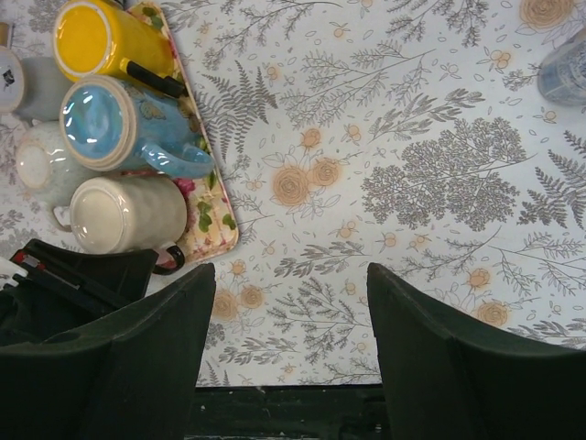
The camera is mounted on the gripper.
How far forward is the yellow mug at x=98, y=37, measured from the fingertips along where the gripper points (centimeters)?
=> Approx. 27.0 centimeters.
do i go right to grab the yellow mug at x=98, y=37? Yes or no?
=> no
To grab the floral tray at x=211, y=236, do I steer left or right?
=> It's left for the floral tray at x=211, y=236.
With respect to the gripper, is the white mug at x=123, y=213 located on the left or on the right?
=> The white mug at x=123, y=213? left.
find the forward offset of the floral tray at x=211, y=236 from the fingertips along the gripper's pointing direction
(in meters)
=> Still 0.185 meters.
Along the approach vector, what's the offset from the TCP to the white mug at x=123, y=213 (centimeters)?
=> Approximately 14.8 centimeters.
